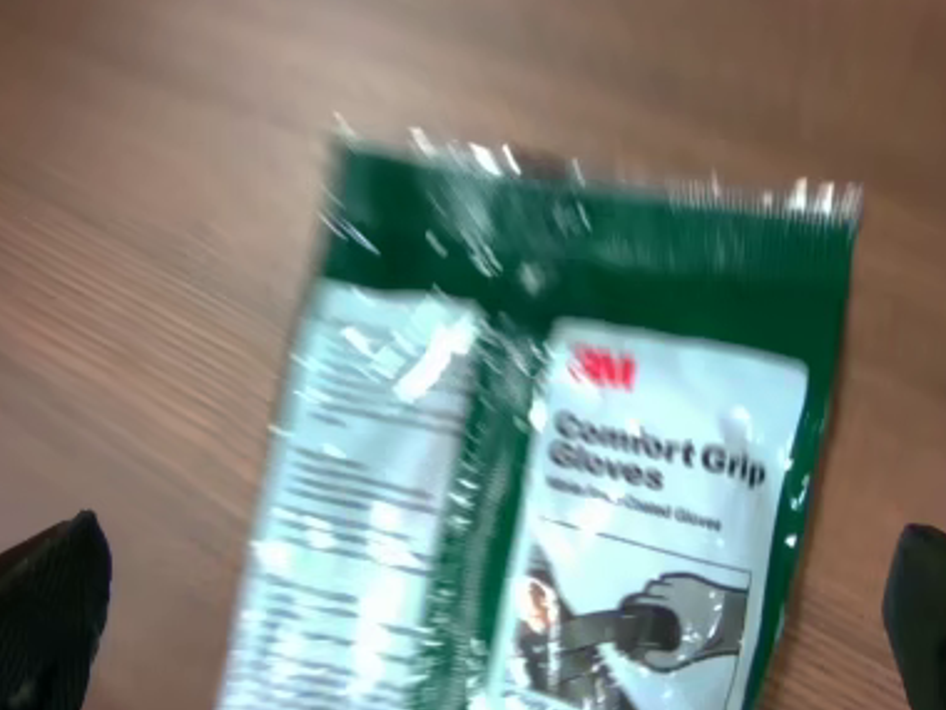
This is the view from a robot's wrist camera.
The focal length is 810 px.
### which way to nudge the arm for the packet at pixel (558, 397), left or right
The side of the gripper that the packet at pixel (558, 397) is on is the right.

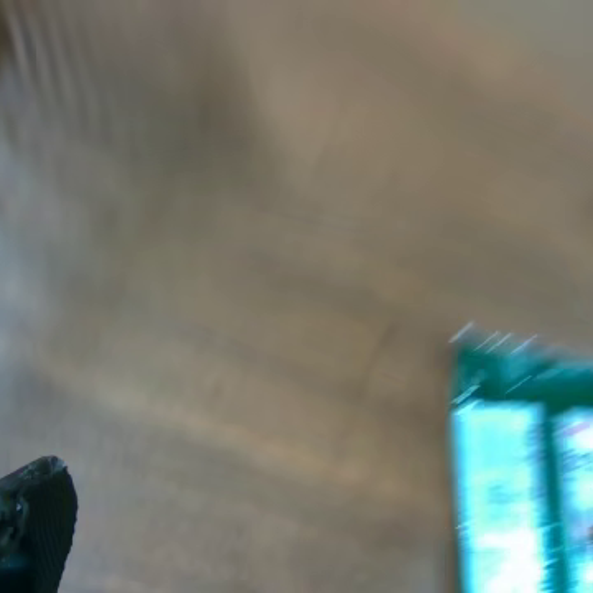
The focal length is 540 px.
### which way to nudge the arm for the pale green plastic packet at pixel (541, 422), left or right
The side of the gripper that the pale green plastic packet at pixel (541, 422) is on is the right.

